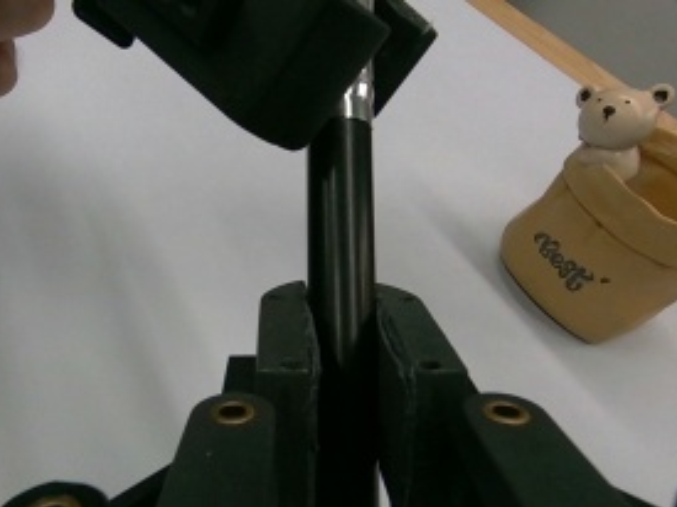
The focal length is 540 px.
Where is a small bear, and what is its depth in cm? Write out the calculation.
Location: (619, 109)
Endpoints: (625, 87), (625, 178)
Size in pixels = 178 - 87 = 91 px
Actual size: about 3.6 cm
Distance from the camera = focal length * actual size / size in pixels = 540 * 3.6 / 91 = 21.4 cm
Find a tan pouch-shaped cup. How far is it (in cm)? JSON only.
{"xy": [614, 242], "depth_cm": 22.3}
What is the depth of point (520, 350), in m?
0.253
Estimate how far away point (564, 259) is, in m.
0.244
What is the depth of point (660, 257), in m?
0.214
